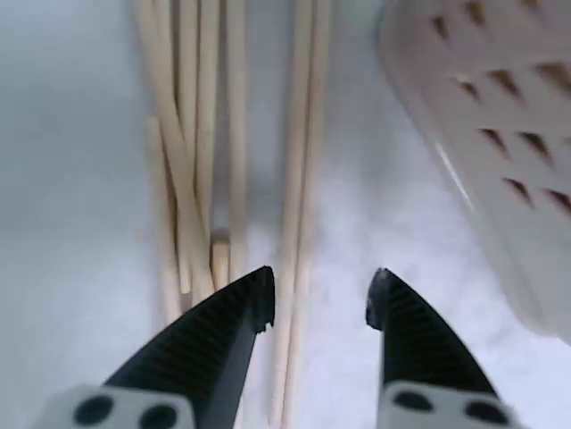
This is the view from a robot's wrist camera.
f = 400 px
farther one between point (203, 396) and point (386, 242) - Point (386, 242).
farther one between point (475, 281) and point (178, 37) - Point (475, 281).
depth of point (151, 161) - 6.1in.
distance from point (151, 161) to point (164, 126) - 0.6in.
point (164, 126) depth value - 5.8in.
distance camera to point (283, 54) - 5.9in.
